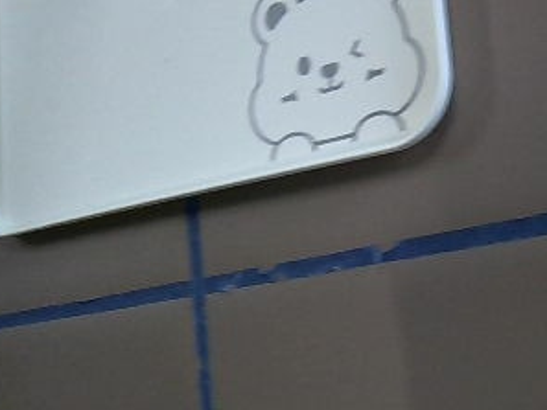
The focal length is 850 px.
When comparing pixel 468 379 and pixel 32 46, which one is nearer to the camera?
pixel 468 379

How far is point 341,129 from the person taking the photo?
0.443 meters

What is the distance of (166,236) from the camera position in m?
0.521

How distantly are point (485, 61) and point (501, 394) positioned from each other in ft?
0.514

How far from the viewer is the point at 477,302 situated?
0.384m

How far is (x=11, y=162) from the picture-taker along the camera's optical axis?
0.627 m

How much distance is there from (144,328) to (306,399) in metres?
0.128

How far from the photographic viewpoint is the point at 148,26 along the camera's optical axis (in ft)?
1.813

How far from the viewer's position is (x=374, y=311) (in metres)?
0.419

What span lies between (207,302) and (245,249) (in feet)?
0.134

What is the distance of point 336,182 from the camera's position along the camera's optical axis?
0.445 metres

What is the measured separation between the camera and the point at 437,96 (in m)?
0.407

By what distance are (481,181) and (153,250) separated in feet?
0.718

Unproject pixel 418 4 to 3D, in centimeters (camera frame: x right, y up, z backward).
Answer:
(7.2, 10.0, -42.4)

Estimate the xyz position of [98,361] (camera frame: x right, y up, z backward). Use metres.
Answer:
(-0.108, -0.098, -0.545)

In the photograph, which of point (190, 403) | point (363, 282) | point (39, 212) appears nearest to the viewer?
point (363, 282)

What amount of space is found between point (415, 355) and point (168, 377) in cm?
16.7

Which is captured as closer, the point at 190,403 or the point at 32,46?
the point at 190,403

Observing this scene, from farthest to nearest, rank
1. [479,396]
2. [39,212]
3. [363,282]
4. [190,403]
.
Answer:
[39,212] > [190,403] > [363,282] > [479,396]

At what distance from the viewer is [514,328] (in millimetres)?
371

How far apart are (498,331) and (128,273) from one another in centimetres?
25.0

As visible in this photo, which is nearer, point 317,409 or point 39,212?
point 317,409

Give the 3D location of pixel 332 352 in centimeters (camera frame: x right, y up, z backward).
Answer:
(3.0, -7.5, -43.2)
